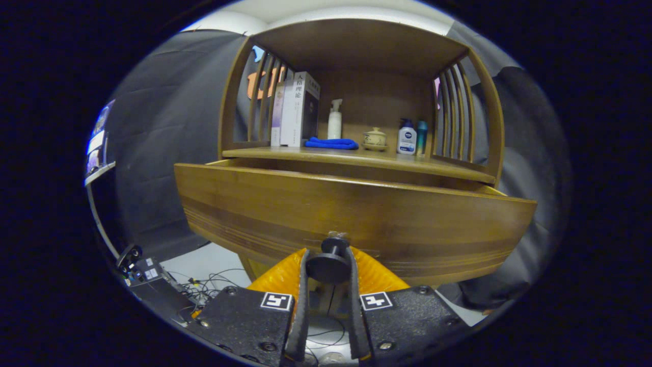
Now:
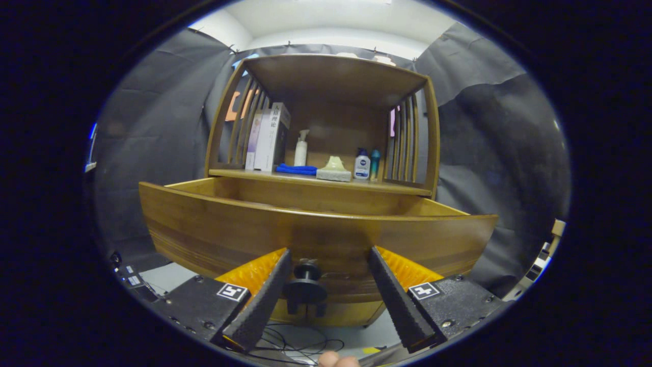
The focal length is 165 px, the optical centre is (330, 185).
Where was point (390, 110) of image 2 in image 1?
[434, 78]
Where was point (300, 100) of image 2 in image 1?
[329, 69]
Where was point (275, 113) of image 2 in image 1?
[299, 83]
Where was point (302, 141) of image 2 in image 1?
[336, 112]
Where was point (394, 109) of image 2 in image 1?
[438, 77]
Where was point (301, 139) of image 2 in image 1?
[334, 110]
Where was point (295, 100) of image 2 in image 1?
[321, 69]
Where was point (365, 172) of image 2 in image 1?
[411, 146]
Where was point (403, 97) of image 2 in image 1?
[447, 64]
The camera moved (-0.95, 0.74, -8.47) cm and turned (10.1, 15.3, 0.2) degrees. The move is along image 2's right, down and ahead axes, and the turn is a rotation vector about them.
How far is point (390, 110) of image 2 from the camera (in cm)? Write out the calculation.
Match in image 1: (434, 78)
Lens distortion: too large to triangulate
Depth by eye ≈ 61.3 cm
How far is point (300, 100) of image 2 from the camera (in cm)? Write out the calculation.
Match in image 1: (329, 69)
Lens distortion: too large to triangulate
Depth by eye ≈ 61.7 cm
